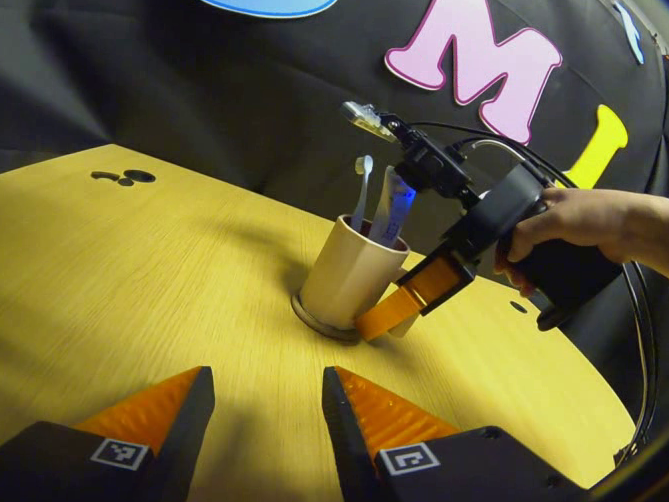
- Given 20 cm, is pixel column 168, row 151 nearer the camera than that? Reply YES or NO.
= NO.
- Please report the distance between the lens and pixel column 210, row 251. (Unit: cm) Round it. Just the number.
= 33
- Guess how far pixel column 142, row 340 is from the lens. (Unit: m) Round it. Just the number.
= 0.18
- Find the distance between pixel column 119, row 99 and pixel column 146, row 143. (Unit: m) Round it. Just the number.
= 0.12
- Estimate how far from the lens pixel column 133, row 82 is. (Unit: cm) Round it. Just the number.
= 40
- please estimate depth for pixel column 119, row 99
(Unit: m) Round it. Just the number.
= 0.42
